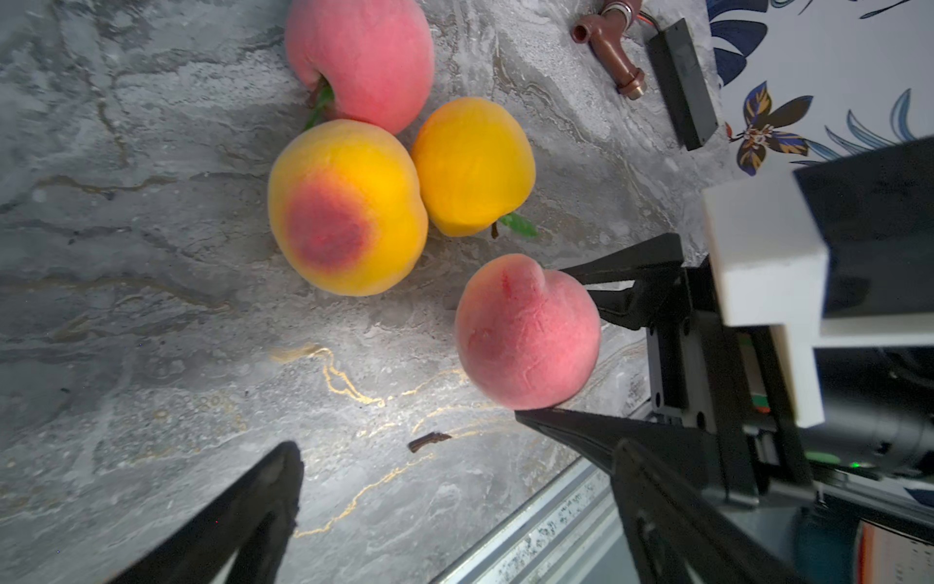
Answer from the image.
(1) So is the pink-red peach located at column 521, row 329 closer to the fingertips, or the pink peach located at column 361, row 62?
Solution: the pink-red peach
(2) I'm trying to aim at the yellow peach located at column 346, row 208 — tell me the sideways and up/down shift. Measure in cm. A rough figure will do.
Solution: 5 cm left / 5 cm up
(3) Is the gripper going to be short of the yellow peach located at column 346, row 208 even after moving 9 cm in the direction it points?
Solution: no
